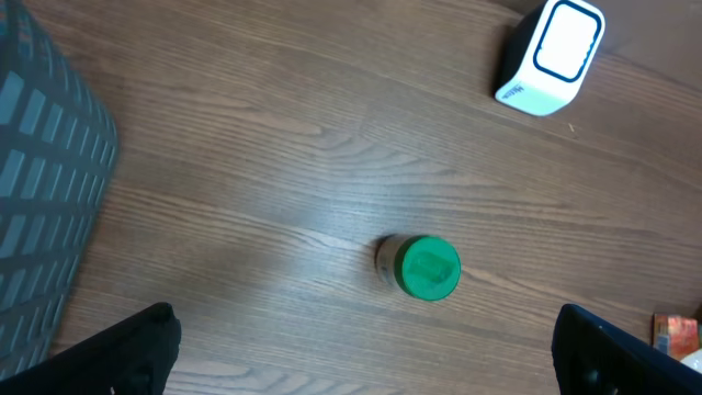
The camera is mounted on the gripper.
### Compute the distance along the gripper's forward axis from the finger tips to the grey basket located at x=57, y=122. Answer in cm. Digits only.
15

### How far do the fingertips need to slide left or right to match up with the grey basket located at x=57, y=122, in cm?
left by 19

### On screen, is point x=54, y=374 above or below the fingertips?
below

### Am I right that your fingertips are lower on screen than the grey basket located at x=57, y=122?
yes

